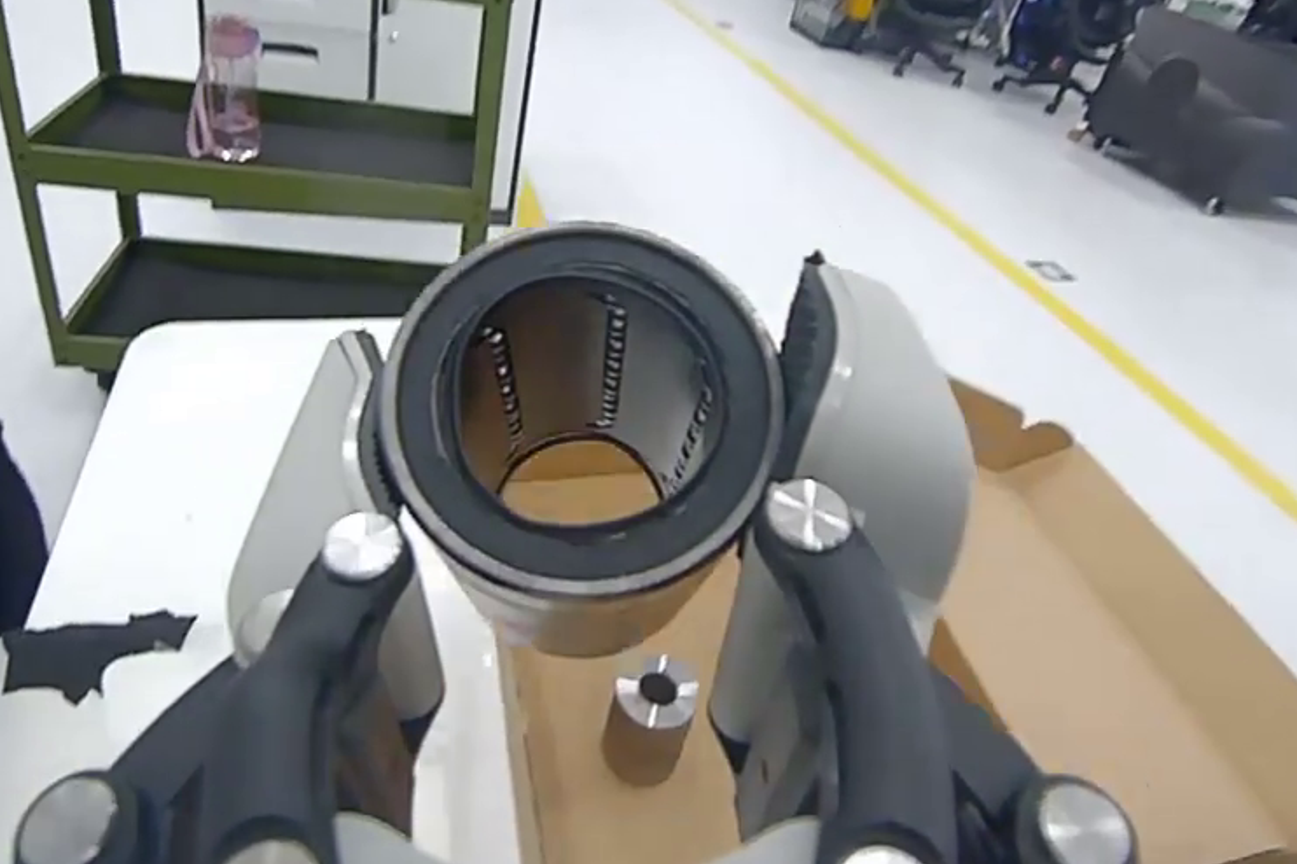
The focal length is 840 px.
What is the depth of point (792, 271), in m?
2.101
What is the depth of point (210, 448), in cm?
52.9
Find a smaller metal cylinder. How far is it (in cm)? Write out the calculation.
Location: (654, 703)
Endpoints: (635, 783), (664, 657)
Span in the image = √((664 − 635)² + (783 − 657)²) = 129 px
True span ≈ 6.0 cm
Depth = focal length × true span / span in the image = 840 × 6.0 / 129 = 39.1 cm
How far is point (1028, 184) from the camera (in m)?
2.888
